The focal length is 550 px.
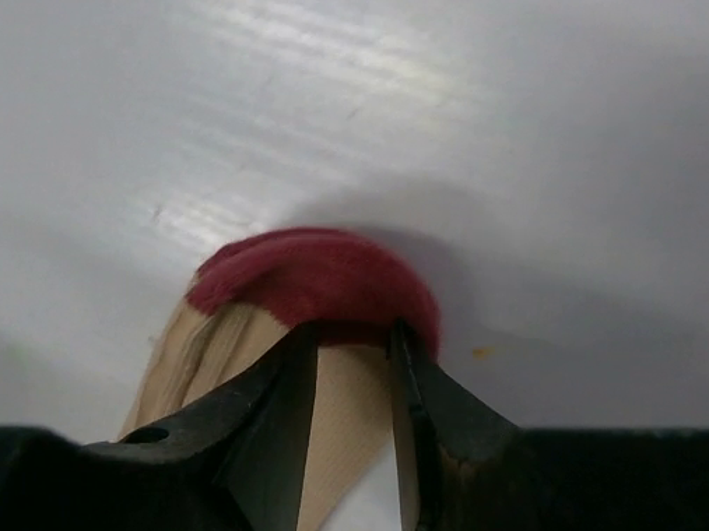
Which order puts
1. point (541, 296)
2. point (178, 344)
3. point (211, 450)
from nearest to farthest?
point (211, 450) < point (541, 296) < point (178, 344)

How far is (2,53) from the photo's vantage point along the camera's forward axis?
17.0cm

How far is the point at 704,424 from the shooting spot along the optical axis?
0.137 m

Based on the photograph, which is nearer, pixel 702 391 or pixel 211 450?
pixel 211 450

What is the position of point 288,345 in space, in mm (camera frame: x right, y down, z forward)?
(-15, 18, 124)

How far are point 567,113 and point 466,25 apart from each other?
0.032 meters

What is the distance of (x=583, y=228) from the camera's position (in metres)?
0.134

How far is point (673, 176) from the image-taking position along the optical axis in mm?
125

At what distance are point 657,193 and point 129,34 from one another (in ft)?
0.481

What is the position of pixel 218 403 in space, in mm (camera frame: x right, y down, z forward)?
(-22, 23, 91)

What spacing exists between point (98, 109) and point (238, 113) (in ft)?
0.152

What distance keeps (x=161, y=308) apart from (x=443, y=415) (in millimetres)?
121

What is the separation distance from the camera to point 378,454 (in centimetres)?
16.5

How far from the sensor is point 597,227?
0.435ft

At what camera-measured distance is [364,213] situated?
149mm

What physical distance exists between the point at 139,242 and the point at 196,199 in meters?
0.026

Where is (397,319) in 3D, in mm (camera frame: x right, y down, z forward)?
(11, 14, 144)

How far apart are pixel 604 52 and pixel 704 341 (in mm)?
74

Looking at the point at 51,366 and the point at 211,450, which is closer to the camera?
the point at 211,450

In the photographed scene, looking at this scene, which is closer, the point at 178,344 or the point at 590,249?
the point at 590,249

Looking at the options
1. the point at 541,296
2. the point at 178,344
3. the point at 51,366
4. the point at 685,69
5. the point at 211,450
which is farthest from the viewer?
the point at 51,366

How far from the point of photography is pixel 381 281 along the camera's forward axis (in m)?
0.145

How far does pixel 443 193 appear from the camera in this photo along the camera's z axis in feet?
0.465
